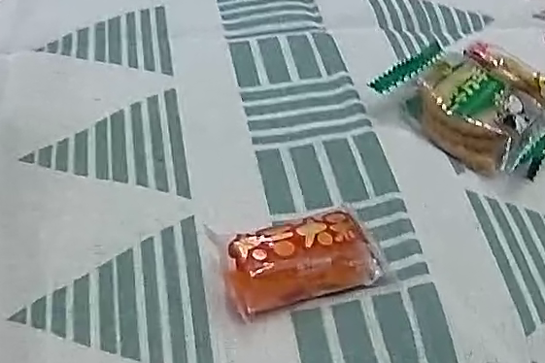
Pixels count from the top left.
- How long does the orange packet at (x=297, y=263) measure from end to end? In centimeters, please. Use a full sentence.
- The length of the orange packet at (x=297, y=263) is about 5.4cm.
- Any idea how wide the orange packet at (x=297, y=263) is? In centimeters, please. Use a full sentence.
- The width of the orange packet at (x=297, y=263) is 2.9cm.
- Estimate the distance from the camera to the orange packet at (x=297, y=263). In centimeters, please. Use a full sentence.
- The orange packet at (x=297, y=263) has a depth from the camera of 24.1cm.
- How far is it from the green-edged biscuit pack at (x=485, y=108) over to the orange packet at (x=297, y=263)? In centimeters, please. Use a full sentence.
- Going straight from the green-edged biscuit pack at (x=485, y=108) to the orange packet at (x=297, y=263) covers 12.3cm.
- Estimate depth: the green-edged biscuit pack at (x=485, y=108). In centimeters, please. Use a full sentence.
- From where the picture was taken, the green-edged biscuit pack at (x=485, y=108) is about 29.1cm away.
